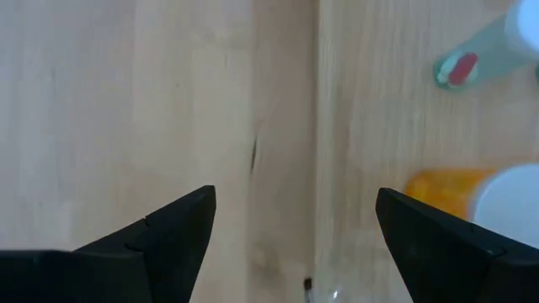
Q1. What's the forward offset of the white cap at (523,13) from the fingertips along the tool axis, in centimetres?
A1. 1.4 cm

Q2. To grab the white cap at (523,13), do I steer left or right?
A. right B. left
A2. A. right

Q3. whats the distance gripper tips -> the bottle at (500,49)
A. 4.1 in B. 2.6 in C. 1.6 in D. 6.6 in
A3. A. 4.1 in

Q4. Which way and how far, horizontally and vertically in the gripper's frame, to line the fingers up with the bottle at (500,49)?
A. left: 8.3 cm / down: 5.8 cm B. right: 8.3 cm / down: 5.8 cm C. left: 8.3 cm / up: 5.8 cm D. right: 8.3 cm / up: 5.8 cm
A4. D. right: 8.3 cm / up: 5.8 cm

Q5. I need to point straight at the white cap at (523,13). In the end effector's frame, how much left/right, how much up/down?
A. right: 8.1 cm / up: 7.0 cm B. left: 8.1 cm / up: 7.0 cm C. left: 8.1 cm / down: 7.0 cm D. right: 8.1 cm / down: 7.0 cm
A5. A. right: 8.1 cm / up: 7.0 cm

